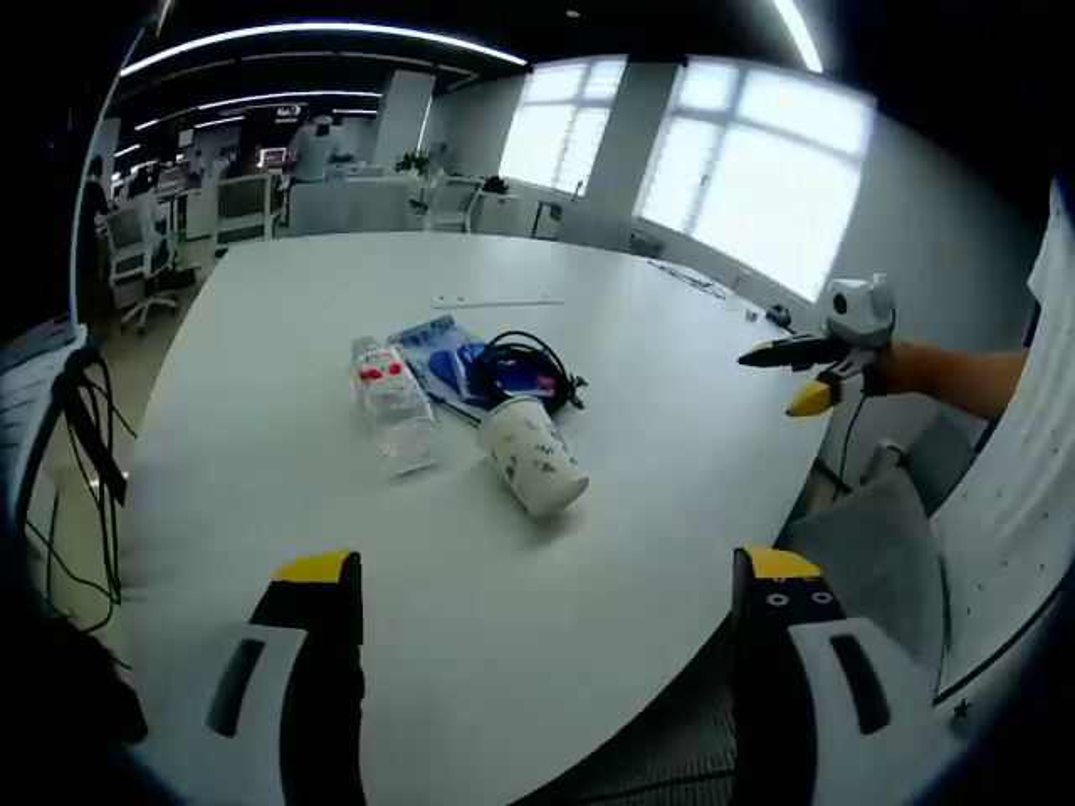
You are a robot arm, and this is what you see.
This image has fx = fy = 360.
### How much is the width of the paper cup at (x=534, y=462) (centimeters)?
Something like 5.4 cm.

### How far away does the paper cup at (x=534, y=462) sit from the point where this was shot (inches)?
Roughly 10.3 in.

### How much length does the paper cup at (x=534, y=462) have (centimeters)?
About 9.3 cm.

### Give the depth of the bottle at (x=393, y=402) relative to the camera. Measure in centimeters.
It's about 28.1 cm away.

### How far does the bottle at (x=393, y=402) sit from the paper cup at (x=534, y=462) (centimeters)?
It's about 13.1 cm.

